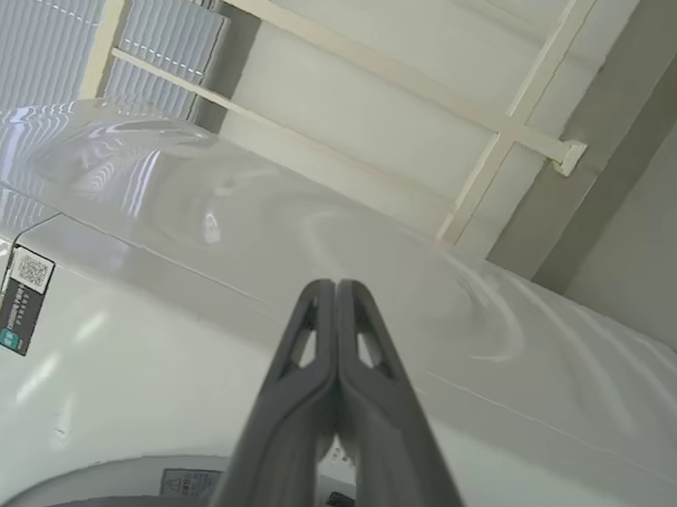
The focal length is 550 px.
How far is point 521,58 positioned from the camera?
1.038 metres

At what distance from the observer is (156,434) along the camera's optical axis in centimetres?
30.6

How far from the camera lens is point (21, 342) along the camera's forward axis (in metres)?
0.292

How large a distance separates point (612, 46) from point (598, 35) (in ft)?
0.124

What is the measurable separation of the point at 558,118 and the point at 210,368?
107.2 centimetres

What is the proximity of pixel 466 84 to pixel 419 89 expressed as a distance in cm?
9.5

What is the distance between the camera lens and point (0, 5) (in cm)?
97.1

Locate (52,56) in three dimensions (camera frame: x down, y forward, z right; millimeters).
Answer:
(-377, 1007, -547)

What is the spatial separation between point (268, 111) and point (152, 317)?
0.865 m

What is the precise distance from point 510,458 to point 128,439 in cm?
20.4

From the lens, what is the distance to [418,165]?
3.670 ft

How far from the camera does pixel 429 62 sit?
3.434ft

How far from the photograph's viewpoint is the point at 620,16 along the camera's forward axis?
1.082 metres

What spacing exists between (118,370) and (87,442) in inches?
2.10

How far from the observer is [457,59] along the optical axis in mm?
1042

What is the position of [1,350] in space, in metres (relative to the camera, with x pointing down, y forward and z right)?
(0.052, 0.295, -0.182)

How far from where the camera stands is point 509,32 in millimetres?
1022

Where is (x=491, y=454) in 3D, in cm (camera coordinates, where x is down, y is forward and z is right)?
(10.3, 29.8, 7.9)
